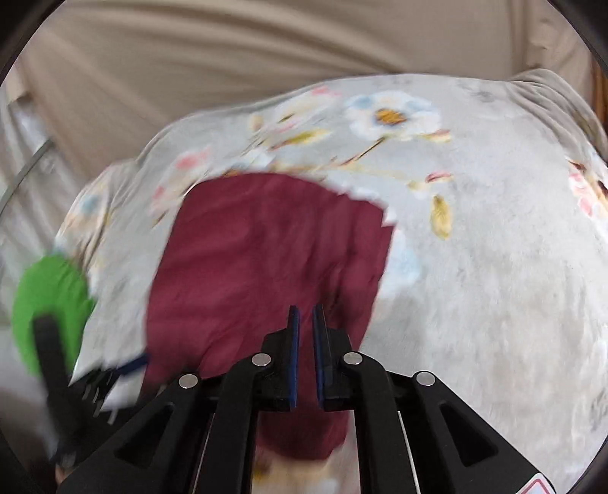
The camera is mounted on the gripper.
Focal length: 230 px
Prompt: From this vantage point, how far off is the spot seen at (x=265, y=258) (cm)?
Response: 20.2 cm

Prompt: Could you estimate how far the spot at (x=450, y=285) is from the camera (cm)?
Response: 20.6 cm

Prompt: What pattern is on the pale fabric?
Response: flowers

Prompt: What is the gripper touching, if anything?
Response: possibly the dark red cloth; contact isn't clear

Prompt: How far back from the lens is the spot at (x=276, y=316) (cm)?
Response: 18.3 cm

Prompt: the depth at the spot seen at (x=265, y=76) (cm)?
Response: 38.2 cm

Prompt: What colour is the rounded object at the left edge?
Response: bright green

